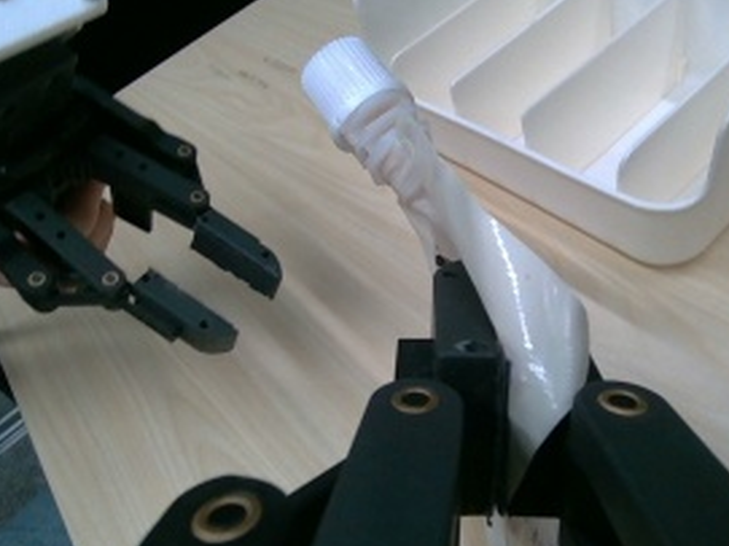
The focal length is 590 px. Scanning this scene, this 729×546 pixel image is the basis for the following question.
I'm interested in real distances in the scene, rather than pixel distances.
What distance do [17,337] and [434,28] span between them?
325 mm

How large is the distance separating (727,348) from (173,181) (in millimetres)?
238

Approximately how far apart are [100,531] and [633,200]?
0.279m

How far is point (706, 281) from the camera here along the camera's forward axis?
0.248 meters

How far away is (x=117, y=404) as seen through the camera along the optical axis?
12.99 inches

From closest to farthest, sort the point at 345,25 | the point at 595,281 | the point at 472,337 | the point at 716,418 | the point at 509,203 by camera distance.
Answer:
the point at 472,337, the point at 716,418, the point at 595,281, the point at 509,203, the point at 345,25

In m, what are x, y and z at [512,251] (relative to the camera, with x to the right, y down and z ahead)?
(0.023, -0.003, 0.090)

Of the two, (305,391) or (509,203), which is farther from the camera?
(509,203)

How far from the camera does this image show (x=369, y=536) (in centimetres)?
5.0

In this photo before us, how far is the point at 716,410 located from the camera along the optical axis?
0.215m

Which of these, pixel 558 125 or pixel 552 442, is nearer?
pixel 552 442

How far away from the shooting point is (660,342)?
240 millimetres

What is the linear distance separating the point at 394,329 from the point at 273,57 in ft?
1.077

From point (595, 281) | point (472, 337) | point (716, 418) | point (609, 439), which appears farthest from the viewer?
point (595, 281)

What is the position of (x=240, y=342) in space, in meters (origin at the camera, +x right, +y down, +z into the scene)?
(-0.066, 0.038, 0.325)

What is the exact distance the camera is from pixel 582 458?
0.215 feet

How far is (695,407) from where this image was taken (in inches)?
8.61

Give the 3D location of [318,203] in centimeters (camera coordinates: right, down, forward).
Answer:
(-2.8, -4.5, 37.6)

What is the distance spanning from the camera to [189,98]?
523 millimetres

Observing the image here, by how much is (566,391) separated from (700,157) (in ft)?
0.804

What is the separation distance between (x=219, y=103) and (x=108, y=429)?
0.286m

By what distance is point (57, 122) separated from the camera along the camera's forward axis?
24.0 cm

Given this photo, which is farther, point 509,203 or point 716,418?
point 509,203
